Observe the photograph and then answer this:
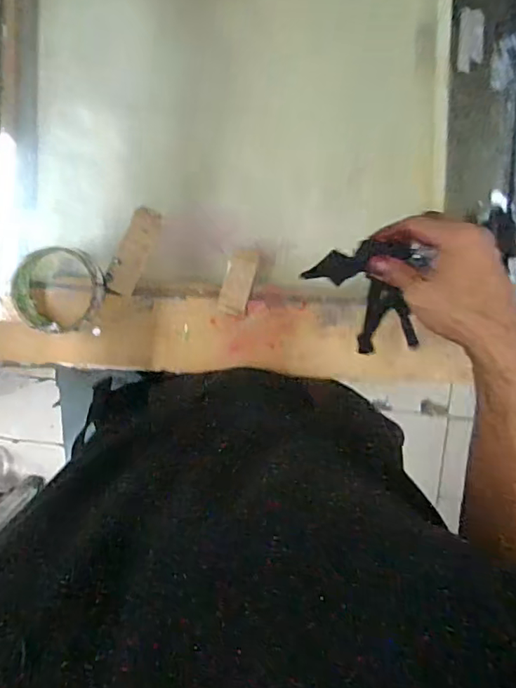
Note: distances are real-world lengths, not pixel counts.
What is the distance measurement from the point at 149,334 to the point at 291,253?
0.575 feet

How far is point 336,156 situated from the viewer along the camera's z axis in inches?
23.24

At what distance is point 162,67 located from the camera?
0.56 metres

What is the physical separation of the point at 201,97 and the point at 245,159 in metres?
0.08

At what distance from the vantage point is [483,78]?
0.54 metres

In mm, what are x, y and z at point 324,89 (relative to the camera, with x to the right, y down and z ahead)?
(73, -293, 586)

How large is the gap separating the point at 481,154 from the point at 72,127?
435 millimetres

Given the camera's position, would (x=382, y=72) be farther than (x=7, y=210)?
Yes

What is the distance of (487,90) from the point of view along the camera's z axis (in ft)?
1.78

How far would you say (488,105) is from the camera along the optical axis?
1.790 feet

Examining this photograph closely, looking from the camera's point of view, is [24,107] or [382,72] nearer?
[24,107]

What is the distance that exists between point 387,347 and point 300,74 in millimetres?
320

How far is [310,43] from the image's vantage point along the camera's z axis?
575mm

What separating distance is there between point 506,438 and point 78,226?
0.44m

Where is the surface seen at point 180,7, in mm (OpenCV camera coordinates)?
(-86, -372, 543)

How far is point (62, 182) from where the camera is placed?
0.54 metres

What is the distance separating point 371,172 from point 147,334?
1.007ft

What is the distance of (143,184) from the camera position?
0.56 metres

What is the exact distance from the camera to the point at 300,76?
582mm

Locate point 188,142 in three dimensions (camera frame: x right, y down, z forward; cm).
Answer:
(-8.0, -22.9, 56.9)

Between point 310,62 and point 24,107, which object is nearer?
point 24,107
